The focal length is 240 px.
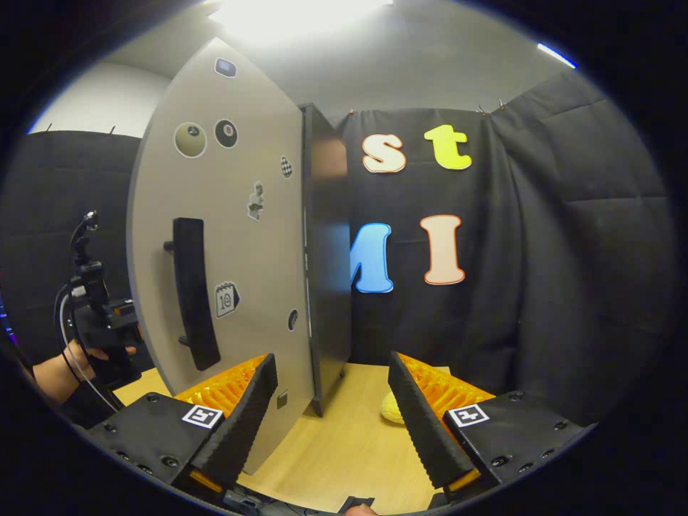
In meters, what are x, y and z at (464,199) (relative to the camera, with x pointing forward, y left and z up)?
(0.797, -0.489, 0.268)

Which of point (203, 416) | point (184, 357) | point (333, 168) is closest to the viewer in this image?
point (203, 416)

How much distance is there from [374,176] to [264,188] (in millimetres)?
694

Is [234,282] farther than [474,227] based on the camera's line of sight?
No

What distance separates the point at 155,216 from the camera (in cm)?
13.3

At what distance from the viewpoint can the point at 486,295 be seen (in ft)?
2.41

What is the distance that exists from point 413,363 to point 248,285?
21.7 cm

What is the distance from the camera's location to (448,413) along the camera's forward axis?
0.210ft

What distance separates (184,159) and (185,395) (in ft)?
0.70

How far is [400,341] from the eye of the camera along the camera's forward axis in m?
0.83

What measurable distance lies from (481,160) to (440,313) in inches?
30.17

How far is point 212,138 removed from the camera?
185 millimetres

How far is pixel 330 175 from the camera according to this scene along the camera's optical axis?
1.758 ft

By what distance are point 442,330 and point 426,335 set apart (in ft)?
0.23

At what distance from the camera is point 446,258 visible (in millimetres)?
802

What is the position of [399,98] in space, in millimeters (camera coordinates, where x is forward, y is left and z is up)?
(926, -321, 993)

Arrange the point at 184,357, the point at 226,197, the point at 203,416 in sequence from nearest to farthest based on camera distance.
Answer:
the point at 203,416, the point at 184,357, the point at 226,197

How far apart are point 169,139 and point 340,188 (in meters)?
0.53

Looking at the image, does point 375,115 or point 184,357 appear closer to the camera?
point 184,357

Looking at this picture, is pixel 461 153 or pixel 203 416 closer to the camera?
pixel 203 416

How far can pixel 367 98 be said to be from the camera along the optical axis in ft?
3.24

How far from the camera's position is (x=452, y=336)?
2.550 ft

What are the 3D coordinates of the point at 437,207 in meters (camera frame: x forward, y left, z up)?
(0.824, -0.371, 0.226)
